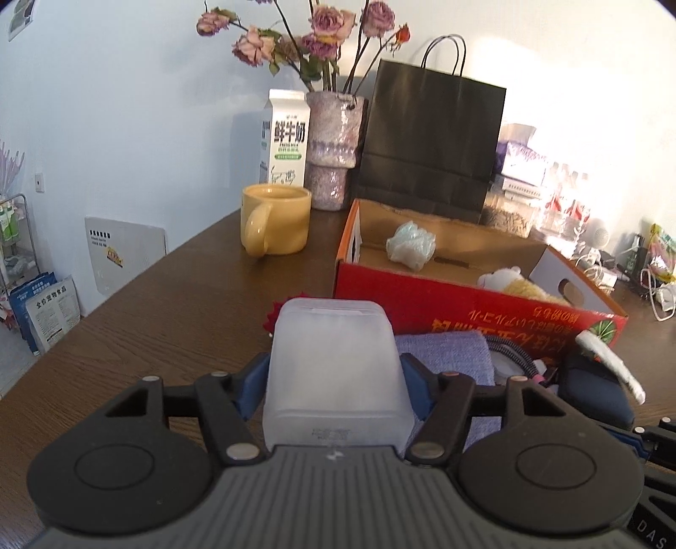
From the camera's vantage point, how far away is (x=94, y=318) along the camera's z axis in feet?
0.797

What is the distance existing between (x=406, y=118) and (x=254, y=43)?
312 millimetres

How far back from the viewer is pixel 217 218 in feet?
2.653

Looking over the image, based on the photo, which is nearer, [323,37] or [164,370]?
[164,370]

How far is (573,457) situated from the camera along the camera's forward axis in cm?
4.5

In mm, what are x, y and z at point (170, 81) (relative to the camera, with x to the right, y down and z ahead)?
(-456, -550, 649)

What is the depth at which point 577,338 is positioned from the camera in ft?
0.709

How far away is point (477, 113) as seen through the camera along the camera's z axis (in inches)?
19.48

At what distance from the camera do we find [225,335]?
0.263 metres

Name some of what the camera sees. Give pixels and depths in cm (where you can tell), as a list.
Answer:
- translucent white plastic box (336,363): 11.8 cm
- plush toy (507,283): 32.1 cm
- red cardboard box (465,304): 25.1 cm
- yellow mug (277,220): 39.0 cm
- crumpled pale green wad (410,247): 40.3 cm
- red rose (275,315)

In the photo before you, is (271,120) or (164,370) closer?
(164,370)

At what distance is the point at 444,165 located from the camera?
55.5 centimetres

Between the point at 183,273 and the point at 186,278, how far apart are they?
1.3 centimetres

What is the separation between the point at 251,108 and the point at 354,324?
2.363ft

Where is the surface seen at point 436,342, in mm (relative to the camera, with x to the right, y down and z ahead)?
(83, 50, 247)

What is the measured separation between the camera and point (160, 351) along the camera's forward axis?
0.229 m

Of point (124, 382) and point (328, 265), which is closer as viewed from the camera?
point (124, 382)

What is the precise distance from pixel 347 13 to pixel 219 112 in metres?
0.429
